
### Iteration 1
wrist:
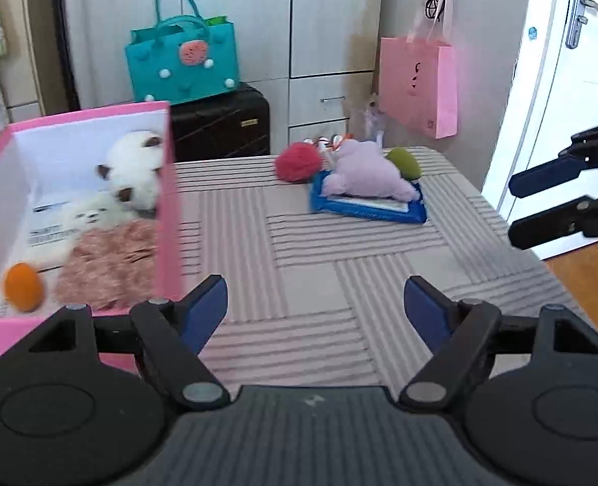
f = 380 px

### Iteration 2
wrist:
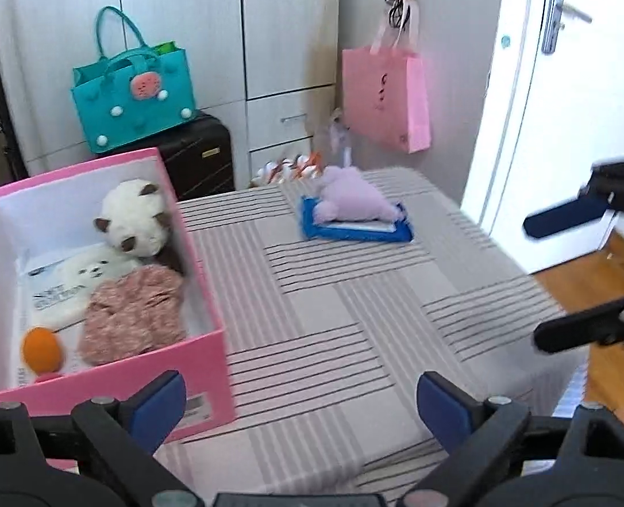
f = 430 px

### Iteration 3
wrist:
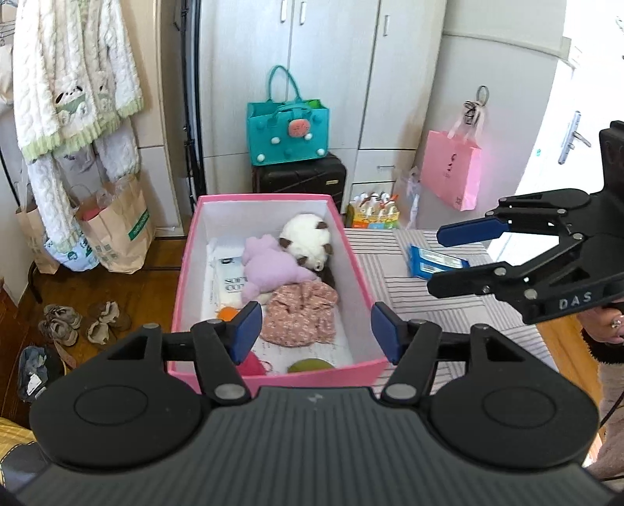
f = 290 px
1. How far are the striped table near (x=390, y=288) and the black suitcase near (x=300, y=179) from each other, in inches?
Roughly 27.0 inches in a straight line.
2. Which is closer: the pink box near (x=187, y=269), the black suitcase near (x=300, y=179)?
It's the pink box.
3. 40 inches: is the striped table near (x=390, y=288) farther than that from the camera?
no
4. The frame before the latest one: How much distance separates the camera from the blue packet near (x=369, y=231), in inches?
The depth is 19.5 inches.
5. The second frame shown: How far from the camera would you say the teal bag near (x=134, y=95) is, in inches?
Around 36.1 inches.
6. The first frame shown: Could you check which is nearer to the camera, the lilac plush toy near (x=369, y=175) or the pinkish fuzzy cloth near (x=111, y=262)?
The pinkish fuzzy cloth, I think.
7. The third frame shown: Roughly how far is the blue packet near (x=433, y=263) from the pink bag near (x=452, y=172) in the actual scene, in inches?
Around 28.2 inches.
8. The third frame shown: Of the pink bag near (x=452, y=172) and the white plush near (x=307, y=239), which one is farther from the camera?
The pink bag.
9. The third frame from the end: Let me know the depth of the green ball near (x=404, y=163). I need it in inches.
It's about 17.8 inches away.
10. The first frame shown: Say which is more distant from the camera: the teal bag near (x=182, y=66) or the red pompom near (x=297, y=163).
The teal bag is further.
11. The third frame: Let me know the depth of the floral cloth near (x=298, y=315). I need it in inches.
That's 13.8 inches.
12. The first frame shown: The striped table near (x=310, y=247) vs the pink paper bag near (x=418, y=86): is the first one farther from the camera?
no
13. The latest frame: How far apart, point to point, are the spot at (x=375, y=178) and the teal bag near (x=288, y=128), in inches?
The distance is about 25.2 inches.
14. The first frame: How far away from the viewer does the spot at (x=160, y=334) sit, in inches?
Maybe 3.5 inches.
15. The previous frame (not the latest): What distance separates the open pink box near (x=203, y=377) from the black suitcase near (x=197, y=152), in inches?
Estimated: 35.4 inches.
